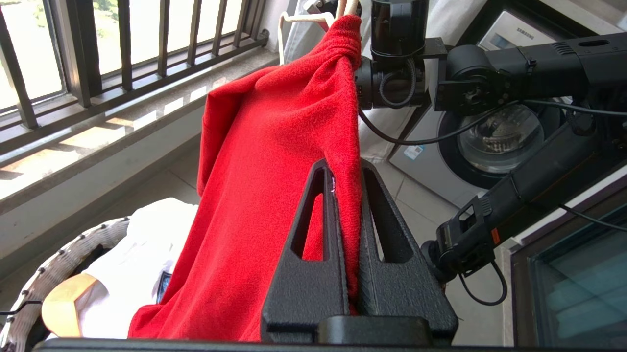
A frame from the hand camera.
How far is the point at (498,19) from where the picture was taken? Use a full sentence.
The point at (498,19) appears at a camera distance of 115.5 centimetres.
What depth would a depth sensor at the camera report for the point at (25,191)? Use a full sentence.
Relative to the camera, the point at (25,191) sits at a depth of 70.0 centimetres.
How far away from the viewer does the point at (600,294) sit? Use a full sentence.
The camera depth at the point at (600,294) is 122.8 centimetres.
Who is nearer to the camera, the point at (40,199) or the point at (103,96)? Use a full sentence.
Between the point at (40,199) and the point at (103,96), the one that comes first in depth is the point at (40,199).
